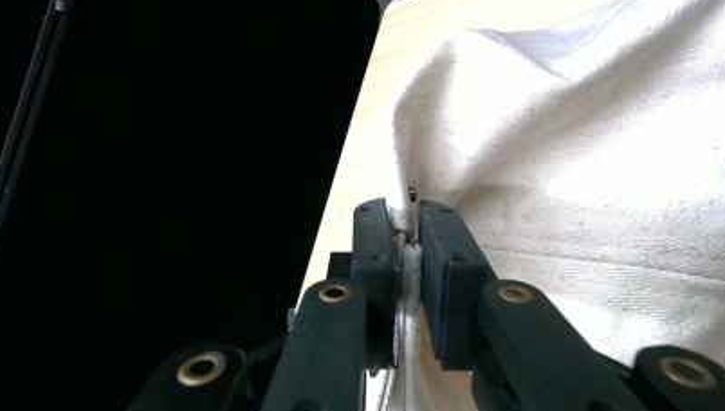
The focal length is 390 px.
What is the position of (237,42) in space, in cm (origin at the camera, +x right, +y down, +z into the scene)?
(-34.4, -45.0, 108.3)

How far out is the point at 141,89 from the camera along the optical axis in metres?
0.970

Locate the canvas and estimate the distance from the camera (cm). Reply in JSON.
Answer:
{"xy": [599, 172], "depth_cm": 17.5}

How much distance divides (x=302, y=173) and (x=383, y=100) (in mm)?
729

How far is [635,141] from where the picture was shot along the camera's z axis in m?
0.170

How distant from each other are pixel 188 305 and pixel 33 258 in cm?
37.9

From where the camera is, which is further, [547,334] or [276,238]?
[276,238]

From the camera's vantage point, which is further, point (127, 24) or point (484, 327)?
point (127, 24)

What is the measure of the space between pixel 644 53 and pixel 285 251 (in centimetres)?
119.6

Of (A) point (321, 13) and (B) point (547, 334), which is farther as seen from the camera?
(A) point (321, 13)

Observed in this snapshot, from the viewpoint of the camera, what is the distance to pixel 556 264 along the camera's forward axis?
0.183 m

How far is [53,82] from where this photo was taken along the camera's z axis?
0.872 metres

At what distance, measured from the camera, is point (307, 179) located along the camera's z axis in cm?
127.9

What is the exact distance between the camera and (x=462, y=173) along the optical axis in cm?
16.5

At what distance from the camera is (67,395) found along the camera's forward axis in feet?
3.280

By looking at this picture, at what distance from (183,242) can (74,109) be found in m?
0.409

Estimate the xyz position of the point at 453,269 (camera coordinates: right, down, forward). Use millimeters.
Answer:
(18, 13, 78)

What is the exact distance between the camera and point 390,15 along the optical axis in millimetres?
611
